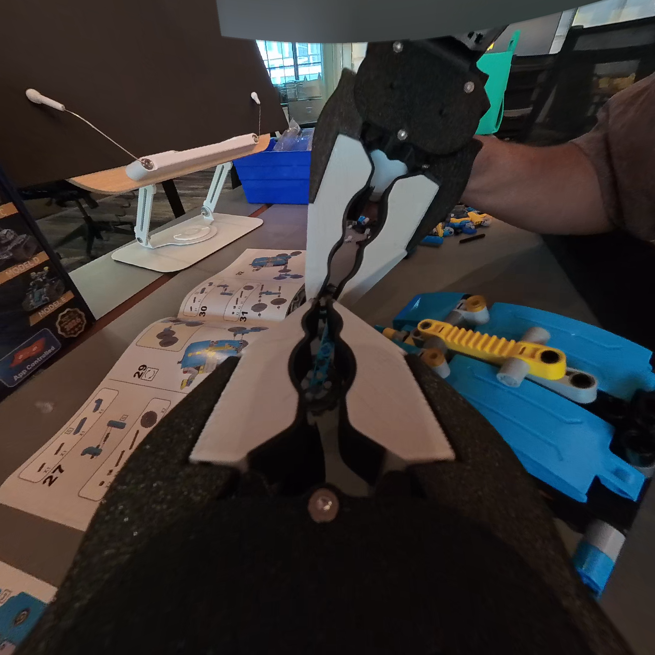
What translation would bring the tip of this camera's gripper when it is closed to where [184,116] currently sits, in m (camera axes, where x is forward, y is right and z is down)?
(0.205, -0.187, -0.260)

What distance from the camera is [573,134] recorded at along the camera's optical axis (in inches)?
43.23

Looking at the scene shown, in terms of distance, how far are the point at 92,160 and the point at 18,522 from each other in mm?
315

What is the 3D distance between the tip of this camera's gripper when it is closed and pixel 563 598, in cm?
12.9

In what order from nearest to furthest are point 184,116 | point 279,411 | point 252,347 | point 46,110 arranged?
point 279,411 → point 252,347 → point 46,110 → point 184,116

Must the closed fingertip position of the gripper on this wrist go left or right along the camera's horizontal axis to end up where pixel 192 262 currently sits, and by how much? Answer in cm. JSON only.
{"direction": "left", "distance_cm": 20.1}

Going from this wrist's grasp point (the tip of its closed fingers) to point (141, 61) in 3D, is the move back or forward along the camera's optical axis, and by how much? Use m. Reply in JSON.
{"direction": "forward", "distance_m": 0.168}

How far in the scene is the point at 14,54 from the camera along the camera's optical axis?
0.786 ft

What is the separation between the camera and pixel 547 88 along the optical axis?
1.14 metres

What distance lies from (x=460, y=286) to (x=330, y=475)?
25.8 cm

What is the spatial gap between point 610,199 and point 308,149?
1.701 feet

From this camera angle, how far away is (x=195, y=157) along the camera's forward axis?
1.132 feet

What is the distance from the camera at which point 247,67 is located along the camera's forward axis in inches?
17.44

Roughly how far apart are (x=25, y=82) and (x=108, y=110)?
0.199 feet

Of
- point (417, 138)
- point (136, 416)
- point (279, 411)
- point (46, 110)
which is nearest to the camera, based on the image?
point (279, 411)

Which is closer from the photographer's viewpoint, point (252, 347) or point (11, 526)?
point (252, 347)

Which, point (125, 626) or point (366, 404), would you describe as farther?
point (366, 404)

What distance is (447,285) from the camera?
1.079 feet

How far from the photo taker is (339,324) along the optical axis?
4.56 inches

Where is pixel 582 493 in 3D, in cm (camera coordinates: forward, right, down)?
(7.9, 7.4, 4.8)

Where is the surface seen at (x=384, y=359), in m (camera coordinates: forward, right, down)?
(0.093, 0.019, 0.011)

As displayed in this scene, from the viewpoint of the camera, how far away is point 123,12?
1.008ft

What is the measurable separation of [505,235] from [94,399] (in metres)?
0.54

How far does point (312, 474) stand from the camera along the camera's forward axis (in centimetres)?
17.4

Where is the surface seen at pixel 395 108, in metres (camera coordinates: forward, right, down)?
(0.148, 0.037, -0.118)

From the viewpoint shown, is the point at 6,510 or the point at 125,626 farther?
the point at 6,510

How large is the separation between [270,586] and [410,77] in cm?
21.0
